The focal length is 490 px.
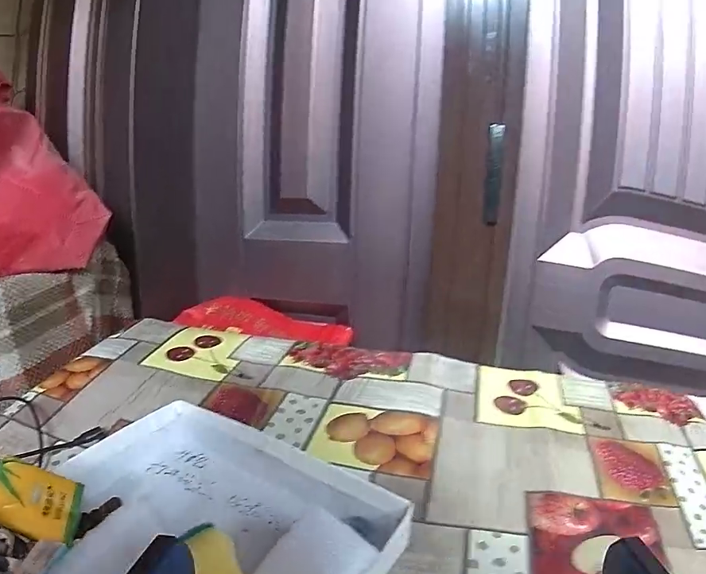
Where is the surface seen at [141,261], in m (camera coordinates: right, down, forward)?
(-0.378, -0.059, 0.826)

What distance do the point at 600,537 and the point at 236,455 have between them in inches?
12.38

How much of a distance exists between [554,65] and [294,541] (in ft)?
2.531

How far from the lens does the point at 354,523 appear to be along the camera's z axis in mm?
322

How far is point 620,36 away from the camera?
25.69 inches

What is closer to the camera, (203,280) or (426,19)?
(426,19)

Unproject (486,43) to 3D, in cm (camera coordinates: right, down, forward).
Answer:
(17.1, -34.8, 60.7)

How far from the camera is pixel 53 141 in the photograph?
760 millimetres

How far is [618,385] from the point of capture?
55.4cm

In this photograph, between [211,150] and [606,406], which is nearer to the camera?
[606,406]

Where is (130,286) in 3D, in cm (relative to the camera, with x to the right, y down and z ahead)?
(-39.1, -1.7, 80.7)

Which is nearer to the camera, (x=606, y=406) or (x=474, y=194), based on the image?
(x=606, y=406)

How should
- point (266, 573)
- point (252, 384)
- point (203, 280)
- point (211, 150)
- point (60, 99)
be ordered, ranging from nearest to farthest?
point (266, 573), point (252, 384), point (60, 99), point (211, 150), point (203, 280)

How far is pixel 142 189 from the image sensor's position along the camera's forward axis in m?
0.805

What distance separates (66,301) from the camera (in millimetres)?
633

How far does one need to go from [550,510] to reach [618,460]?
120 millimetres

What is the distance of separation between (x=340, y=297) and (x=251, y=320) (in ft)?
0.564

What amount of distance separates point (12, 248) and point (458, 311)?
649mm

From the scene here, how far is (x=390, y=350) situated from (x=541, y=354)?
276 millimetres

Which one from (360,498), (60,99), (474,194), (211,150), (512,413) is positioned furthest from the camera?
(211,150)

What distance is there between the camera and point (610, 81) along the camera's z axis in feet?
2.234

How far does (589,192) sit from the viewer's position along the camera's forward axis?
0.743 meters

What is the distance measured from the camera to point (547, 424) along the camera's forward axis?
0.478 metres
